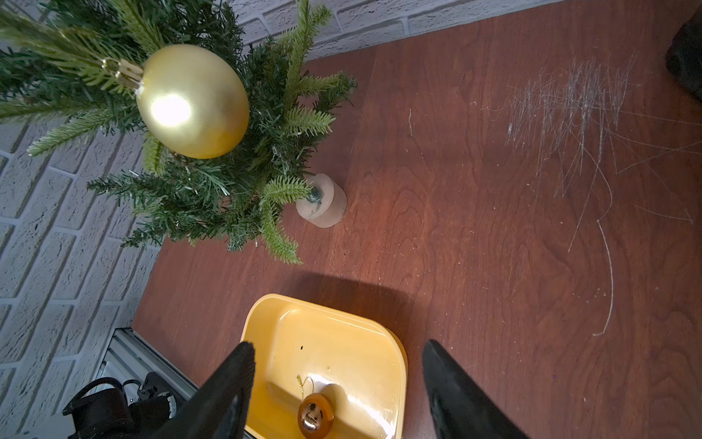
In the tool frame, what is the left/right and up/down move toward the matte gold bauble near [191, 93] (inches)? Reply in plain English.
The sideways and vertical offset from the gripper's axis to the matte gold bauble near [191, 93] is 3.0 in to the left and 3.3 in up.
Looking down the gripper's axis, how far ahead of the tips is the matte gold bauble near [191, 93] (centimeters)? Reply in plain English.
The along-axis distance from the fingertips to the matte gold bauble near [191, 93] works out to 7.4 cm.
